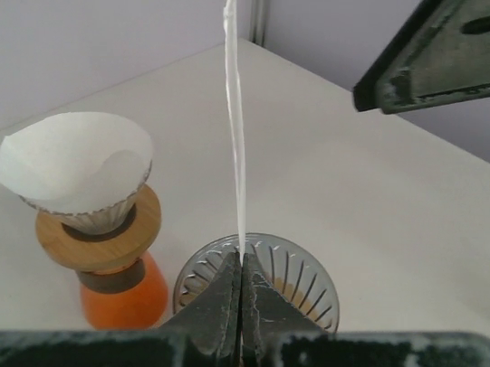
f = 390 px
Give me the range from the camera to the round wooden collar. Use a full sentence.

The round wooden collar appears at a camera distance of 0.299 m.

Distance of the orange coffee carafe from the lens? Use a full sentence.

Seen from the camera, the orange coffee carafe lies at a depth of 0.345 m.

